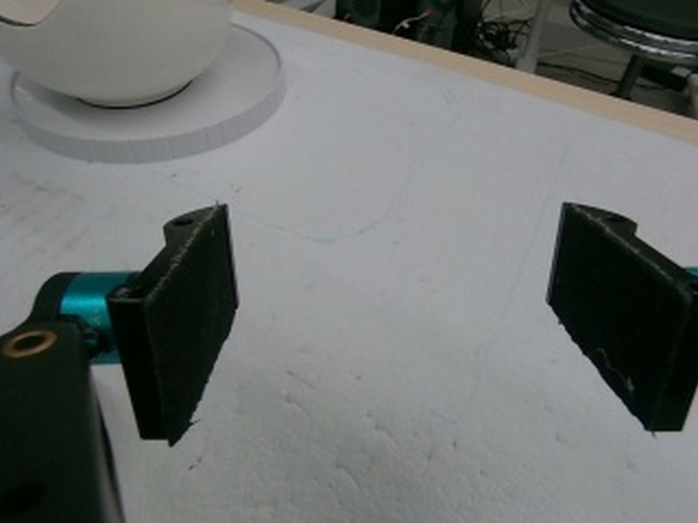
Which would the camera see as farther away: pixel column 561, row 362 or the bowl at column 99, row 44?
the bowl at column 99, row 44

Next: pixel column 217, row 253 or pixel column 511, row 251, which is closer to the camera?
pixel column 217, row 253

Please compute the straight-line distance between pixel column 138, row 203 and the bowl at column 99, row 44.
around 0.076 m

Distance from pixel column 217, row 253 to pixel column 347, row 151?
around 0.190 m

